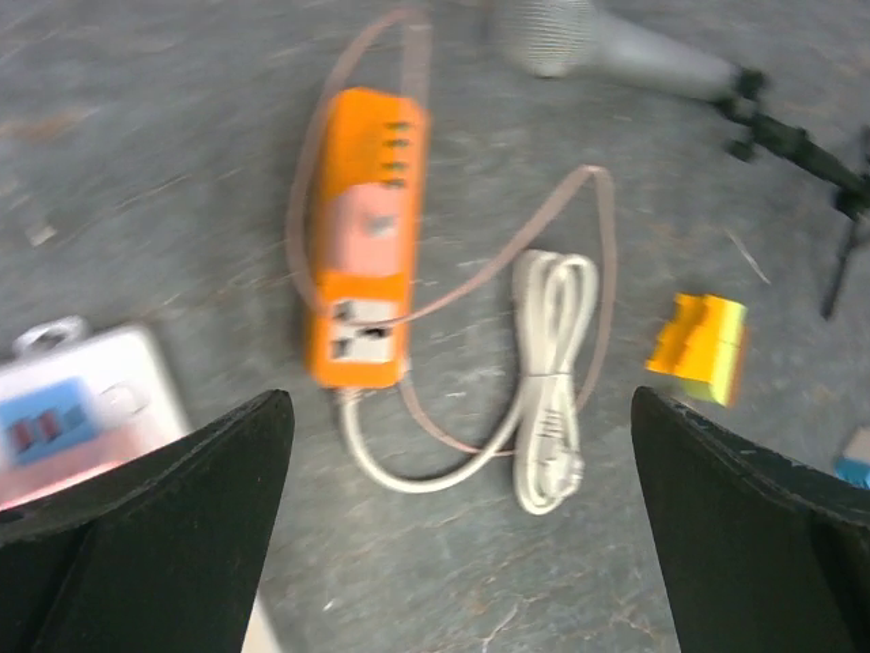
- Scanning the photo from top to bottom, do you reach the orange USB hub near (367,200) before the yellow cube adapter near (696,357)?
- Yes.
- A curtain drawn across the picture starting from the right side would cover which first, the orange USB hub near (367,200) or the yellow cube adapter near (696,357)?
- The yellow cube adapter.
- Pulled directly away from the camera, would the orange USB hub near (367,200) lead the way ahead of the yellow cube adapter near (696,357)?
- No.
- Would a robot be mistaken if it reported that the yellow cube adapter near (696,357) appears right of the orange USB hub near (367,200) in the camera image?
- No.
- Using the usual image convention with the origin at the top-left corner, which has a smaller row index: the orange USB hub near (367,200) or the yellow cube adapter near (696,357)?
- The orange USB hub.
